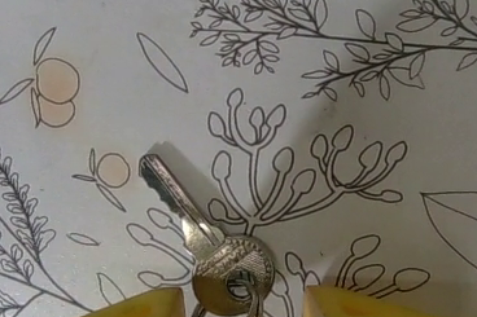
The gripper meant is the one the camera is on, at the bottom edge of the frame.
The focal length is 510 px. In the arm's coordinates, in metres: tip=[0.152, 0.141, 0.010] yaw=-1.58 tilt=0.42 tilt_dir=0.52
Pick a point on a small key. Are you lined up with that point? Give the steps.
Small key: at (228, 260)
Spot straight below the gripper: (246, 310)
Offset right in the image ≈ -0.003 m
Offset up in the image ≈ 0.009 m
Image right, in the arm's axes = (cos(yaw), sin(yaw)) = (cos(-1.58), sin(-1.58)) = (-0.009, -1.000)
Image up, in the arm's axes = (-sin(yaw), cos(yaw)) = (1.000, -0.009)
Move = offset right × image right + offset up × image up = -0.003 × (-0.009, -1.000) + 0.009 × (1.000, -0.009) = (0.009, 0.003) m
Goal = tip + move = (0.152, 0.141) + (0.009, 0.003) = (0.161, 0.144) m
Distance to move = √(0.009² + 0.003²) = 0.009 m
Lined up (within 0.02 m)? 0.009 < 0.02, so yes
